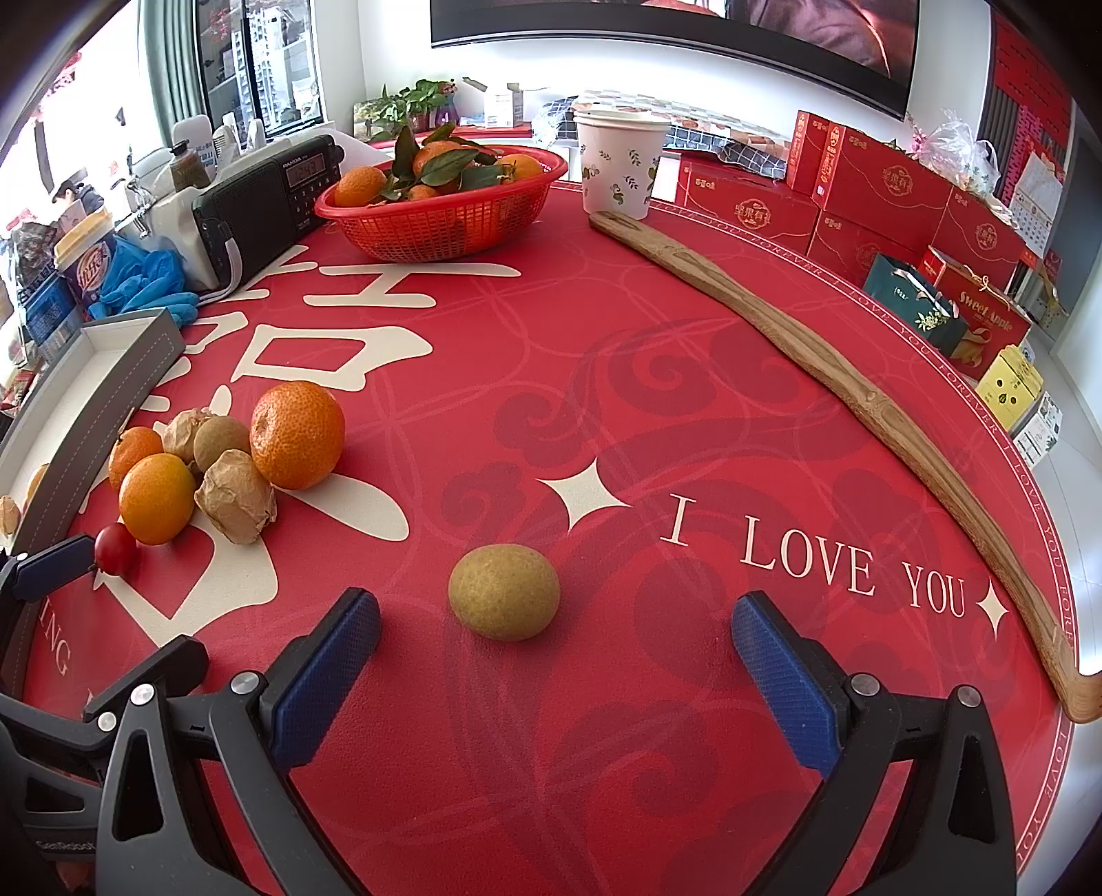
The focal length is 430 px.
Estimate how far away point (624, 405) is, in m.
0.16
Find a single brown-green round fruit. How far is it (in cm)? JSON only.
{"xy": [503, 591], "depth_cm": 9.4}
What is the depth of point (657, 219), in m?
0.29
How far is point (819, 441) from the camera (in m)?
0.15
